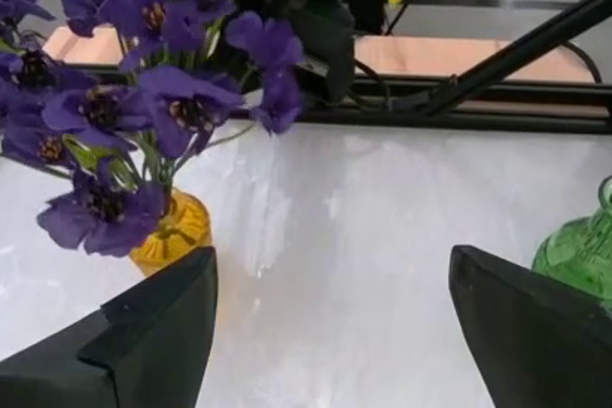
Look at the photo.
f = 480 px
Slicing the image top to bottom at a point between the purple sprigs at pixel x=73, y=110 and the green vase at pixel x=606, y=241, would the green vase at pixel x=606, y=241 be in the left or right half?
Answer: Right
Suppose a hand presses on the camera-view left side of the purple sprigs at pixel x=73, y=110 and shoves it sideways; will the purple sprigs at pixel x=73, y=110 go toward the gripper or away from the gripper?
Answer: Toward the gripper
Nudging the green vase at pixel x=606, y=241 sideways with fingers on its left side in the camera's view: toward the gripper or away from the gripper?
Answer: Away from the gripper
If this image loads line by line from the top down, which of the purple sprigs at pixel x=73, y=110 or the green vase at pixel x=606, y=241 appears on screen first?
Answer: The purple sprigs
